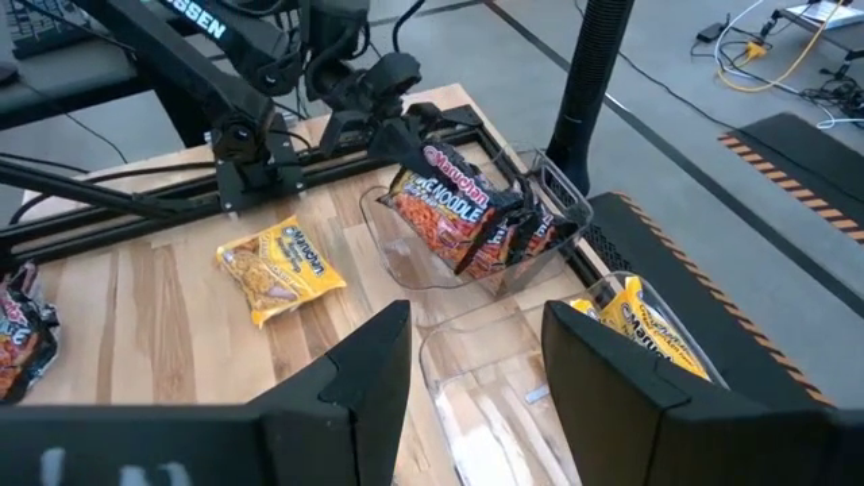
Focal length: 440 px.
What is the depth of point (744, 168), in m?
1.867
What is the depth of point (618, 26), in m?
1.230
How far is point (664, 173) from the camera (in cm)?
186.1
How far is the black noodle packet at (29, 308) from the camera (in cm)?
51.7
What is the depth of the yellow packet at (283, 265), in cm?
54.0
